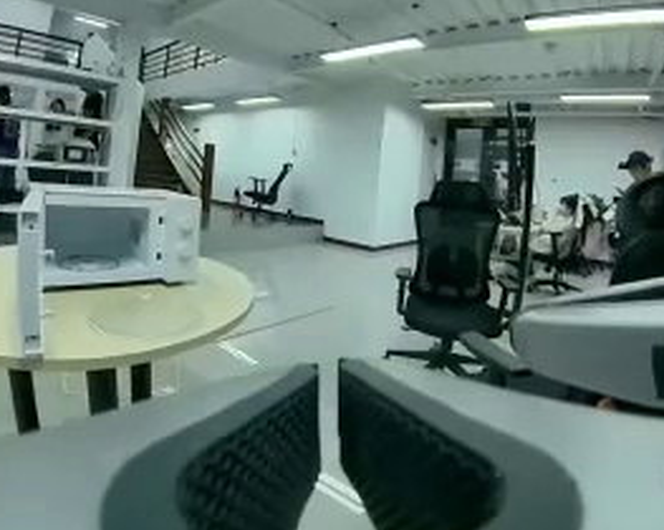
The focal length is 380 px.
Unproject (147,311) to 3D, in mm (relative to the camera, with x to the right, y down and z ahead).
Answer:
(-422, 120, 848)

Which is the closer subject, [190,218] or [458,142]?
[190,218]

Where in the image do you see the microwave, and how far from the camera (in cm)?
(109,235), 112.1 cm

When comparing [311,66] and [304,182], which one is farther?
[304,182]

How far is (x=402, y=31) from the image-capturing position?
3.743 m

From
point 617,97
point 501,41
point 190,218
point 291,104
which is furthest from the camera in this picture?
point 291,104

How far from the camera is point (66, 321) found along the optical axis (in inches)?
28.23

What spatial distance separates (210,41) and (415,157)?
11.014ft

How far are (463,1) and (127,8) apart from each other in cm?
343.0

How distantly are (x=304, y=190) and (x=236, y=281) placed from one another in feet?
15.876

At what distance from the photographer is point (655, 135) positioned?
4092 mm

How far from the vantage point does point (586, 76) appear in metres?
4.185

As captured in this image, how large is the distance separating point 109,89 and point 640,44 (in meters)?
5.733

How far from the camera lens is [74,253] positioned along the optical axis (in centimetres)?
105.2

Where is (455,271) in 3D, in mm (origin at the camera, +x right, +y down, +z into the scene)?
(738, 53, 2261)

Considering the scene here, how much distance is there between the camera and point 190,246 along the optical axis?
1.053m

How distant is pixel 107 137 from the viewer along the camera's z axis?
327.6 cm

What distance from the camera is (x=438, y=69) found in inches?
189.74
